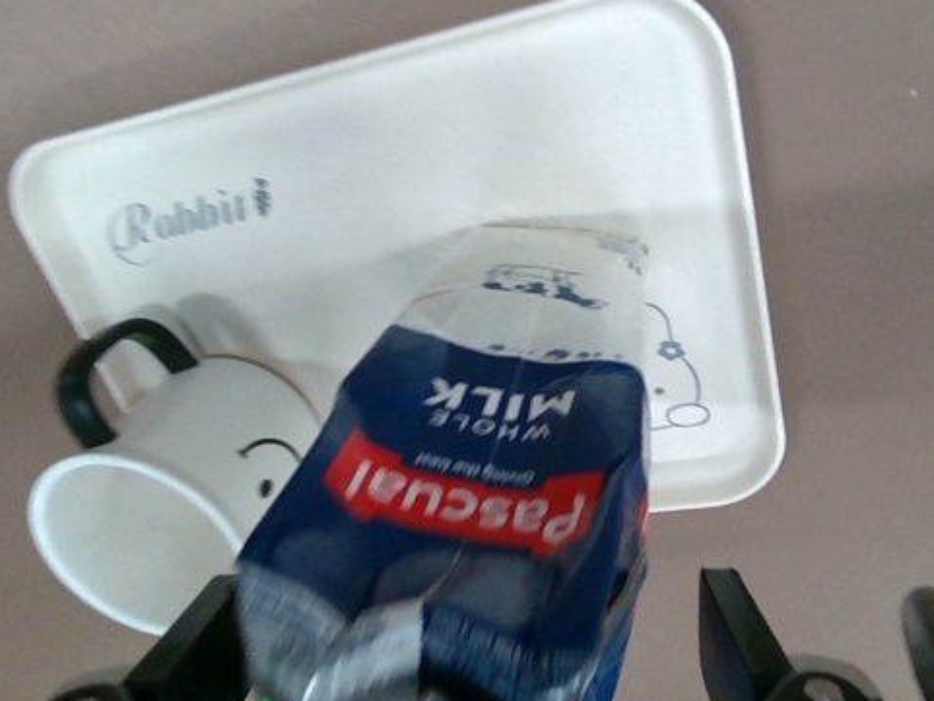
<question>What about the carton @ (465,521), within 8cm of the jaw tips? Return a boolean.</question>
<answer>true</answer>
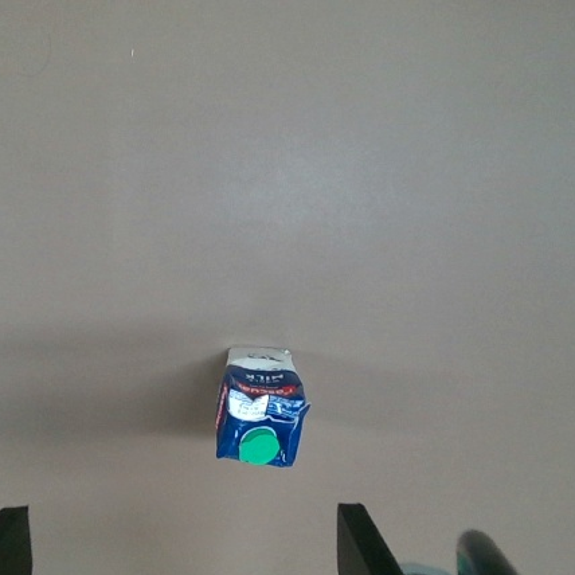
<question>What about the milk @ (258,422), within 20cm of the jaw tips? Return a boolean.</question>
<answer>false</answer>
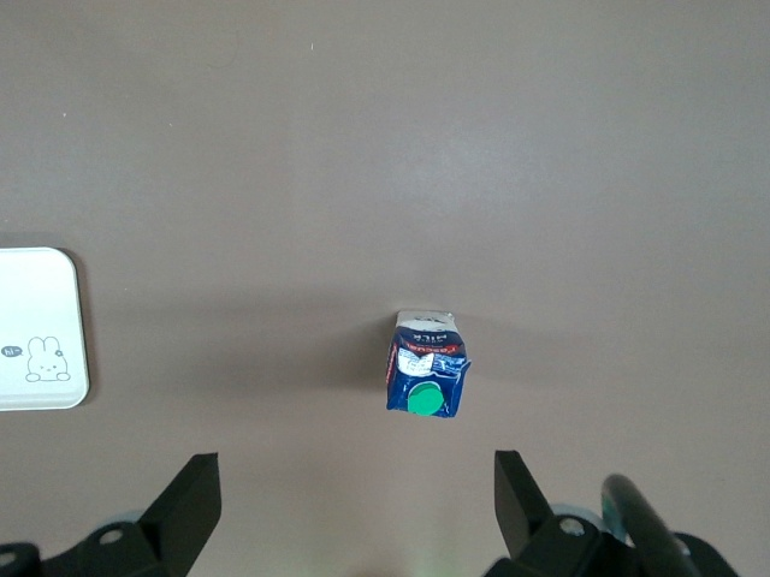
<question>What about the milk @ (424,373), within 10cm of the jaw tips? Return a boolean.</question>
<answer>false</answer>
